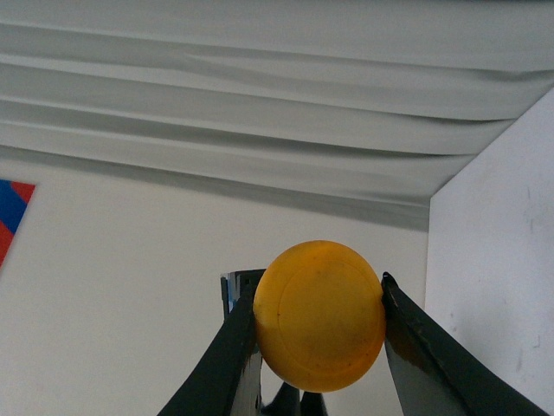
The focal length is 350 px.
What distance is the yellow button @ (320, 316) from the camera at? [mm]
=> roughly 86 mm
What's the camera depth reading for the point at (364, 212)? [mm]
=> roughly 883 mm
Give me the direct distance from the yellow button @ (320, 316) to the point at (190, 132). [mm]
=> roughly 663 mm
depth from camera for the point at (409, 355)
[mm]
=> roughly 79 mm
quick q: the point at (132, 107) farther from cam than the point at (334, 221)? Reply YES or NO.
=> NO
